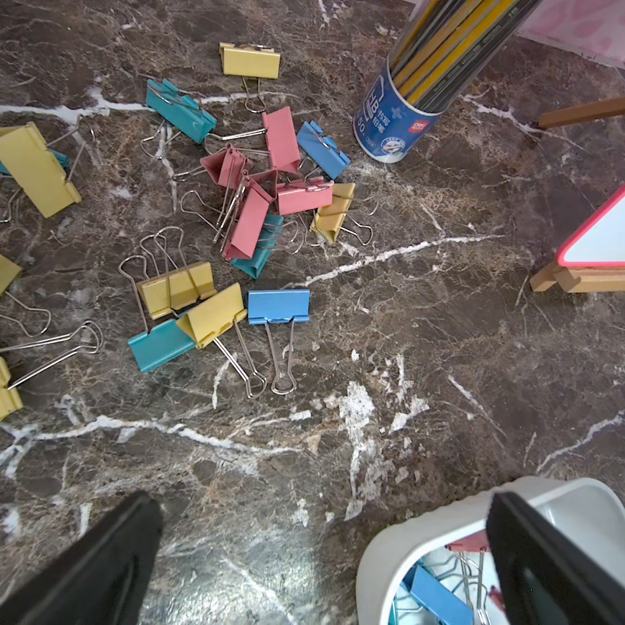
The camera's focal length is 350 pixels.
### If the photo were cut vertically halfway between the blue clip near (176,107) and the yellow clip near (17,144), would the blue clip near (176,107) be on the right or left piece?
right

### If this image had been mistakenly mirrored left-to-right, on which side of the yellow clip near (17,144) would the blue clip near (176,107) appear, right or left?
left

